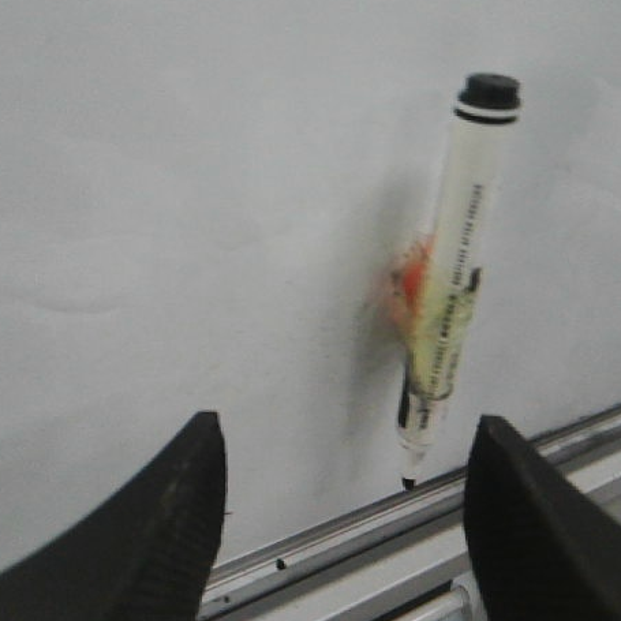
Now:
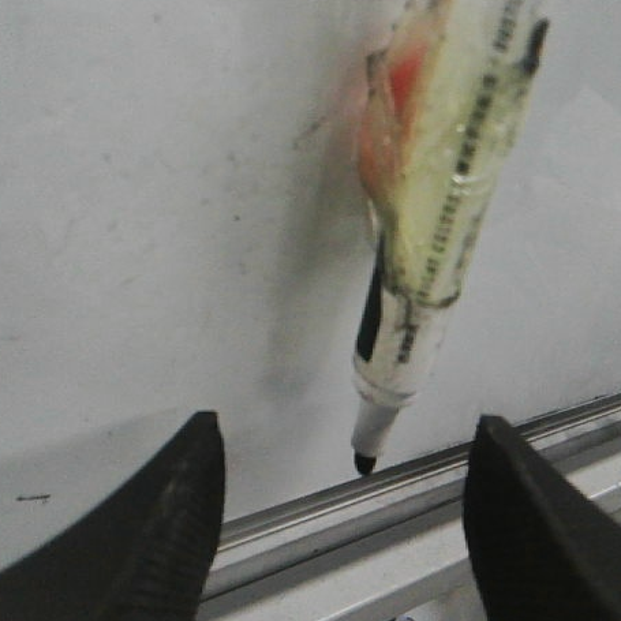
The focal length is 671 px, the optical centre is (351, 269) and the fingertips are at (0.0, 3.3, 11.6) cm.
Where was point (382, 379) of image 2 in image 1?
[413, 438]
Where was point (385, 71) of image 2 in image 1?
[401, 281]
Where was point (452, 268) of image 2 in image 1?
[445, 379]
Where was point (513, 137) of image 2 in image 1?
[471, 316]
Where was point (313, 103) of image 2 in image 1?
[364, 296]
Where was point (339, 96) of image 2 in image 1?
[378, 289]
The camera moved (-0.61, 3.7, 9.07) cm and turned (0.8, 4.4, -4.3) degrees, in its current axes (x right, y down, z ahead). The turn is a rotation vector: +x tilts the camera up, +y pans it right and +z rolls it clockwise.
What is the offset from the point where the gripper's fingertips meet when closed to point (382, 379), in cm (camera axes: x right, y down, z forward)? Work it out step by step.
In image 1: (413, 438)
Lens distortion: small
Without the rotation = (413, 438) rotated by (-0.8, -4.4, 4.3) degrees = (348, 450)
Shift in y = 450 - 379 = 71 px
Pixels from centre = 450 - 269 = 181 px
Depth = (focal length * move down - pixels from centre * move ahead) / shift = (671 * 3.7 - 181 * 9.07) / 71 = (2482.7 - 1641.67) / 71 = 841.03 / 71 = 11.8 cm
Right of the camera = (x - centre x) * depth / focal length = (382 - 351) * 11.8 / 671 = 0.5 cm
Down from the camera = (y - centre y) * depth / focal length = (379 - 269) * 11.8 / 671 = 1.9 cm
Offset = (right, down, depth) - fingertips = (0.5, 1.9, 11.8) - (0.0, 3.3, 11.6) = (0.5, -1.4, 0.2) cm
Between the fingers? maybe
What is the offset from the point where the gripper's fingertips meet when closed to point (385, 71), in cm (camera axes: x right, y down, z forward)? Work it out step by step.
In image 1: (401, 281)
Lens distortion: small
Without the rotation = (401, 281) rotated by (-0.8, -4.4, 4.3) degrees = (348, 292)
Shift in y = 292 - 71 = 221 px
Pixels from centre = 292 - 269 = 23 px
Depth = (focal length * move down - pixels from centre * move ahead) / shift = (671 * 3.7 - 23 * 9.07) / 221 = (2482.7 - 208.61) / 221 = 2274.09 / 221 = 10.3 cm
Right of the camera = (x - centre x) * depth / focal length = (385 - 351) * 10.3 / 671 = 0.5 cm
Down from the camera = (y - centre y) * depth / focal length = (71 - 269) * 10.3 / 671 = -3.0 cm
Offset = (right, down, depth) - fingertips = (0.5, -3.0, 10.3) - (0.0, 3.3, 11.6) = (0.5, -6.3, -1.3) cm
Between the fingers? no
